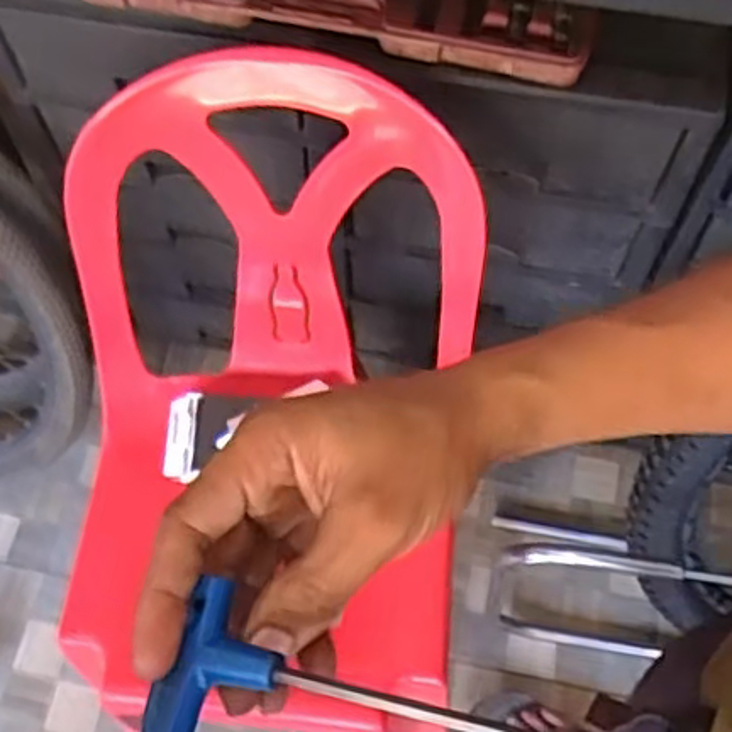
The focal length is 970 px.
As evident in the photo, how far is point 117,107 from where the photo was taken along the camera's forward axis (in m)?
0.83

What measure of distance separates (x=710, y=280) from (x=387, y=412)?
0.16 m

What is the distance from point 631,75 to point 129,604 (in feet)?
2.29

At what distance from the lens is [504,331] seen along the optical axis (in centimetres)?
127.7

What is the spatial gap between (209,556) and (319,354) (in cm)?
74.0

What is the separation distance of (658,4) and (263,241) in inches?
17.04

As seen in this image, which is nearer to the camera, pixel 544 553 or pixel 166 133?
pixel 166 133

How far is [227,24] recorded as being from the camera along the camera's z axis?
0.86m

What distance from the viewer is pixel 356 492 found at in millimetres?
340

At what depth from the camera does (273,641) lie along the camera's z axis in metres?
0.34

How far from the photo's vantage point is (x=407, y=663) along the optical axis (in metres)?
0.97

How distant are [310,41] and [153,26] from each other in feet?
0.53

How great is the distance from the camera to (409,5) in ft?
2.67

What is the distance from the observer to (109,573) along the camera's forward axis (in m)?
1.00

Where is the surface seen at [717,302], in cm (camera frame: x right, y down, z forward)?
(14.6, -2.7, 40.4)

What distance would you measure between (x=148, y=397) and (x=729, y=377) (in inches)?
29.93

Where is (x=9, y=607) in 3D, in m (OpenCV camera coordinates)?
(-0.512, 0.342, 1.412)

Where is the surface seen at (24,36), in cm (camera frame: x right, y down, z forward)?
(-34.5, -33.4, 95.5)

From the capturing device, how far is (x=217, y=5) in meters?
0.84
